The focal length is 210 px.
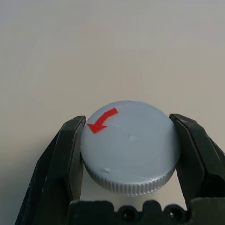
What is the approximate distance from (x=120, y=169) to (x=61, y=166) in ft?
0.093

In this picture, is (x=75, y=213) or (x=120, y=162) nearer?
(x=75, y=213)

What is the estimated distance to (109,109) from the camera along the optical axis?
119 mm

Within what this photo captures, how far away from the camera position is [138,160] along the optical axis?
101mm

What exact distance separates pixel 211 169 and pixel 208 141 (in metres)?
0.017

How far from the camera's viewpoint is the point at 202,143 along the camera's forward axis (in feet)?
0.306

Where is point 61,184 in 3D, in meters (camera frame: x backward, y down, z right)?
(-0.081, 0.028, -0.019)

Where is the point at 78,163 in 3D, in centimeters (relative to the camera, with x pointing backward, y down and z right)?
(-10.1, 2.4, -1.6)

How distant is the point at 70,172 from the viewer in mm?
83

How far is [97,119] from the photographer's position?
0.376 feet

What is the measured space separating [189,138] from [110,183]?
0.041m

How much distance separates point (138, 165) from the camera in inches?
3.93

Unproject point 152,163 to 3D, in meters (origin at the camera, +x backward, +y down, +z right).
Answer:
(-0.100, 0.024, 0.019)

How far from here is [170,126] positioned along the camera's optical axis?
0.370 ft

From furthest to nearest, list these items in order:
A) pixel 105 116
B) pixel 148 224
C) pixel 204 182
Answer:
1. pixel 105 116
2. pixel 204 182
3. pixel 148 224

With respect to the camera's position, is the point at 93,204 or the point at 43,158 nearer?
the point at 93,204

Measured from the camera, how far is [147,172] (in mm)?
98

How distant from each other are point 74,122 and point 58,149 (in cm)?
2.2

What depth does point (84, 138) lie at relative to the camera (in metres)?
0.109

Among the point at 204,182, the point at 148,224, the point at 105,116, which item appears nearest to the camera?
the point at 148,224

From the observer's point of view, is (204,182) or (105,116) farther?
(105,116)
